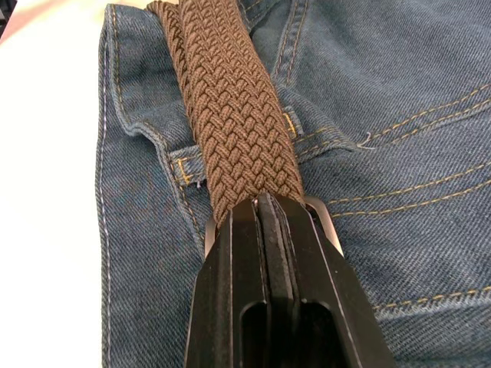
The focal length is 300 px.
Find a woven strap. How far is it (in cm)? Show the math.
Location: (229, 96)
Opposite edges: (187, 115), (272, 88)
Size in the image = √((272 − 187)² + (115 − 88)²) = 89 px
True size ≈ 3.6 cm
Depth = focal length × true size / size in the image = 300 × 3.6 / 89 = 12.1 cm
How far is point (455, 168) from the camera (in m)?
0.104
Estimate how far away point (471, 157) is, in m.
0.105
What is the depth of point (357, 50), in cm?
15.5
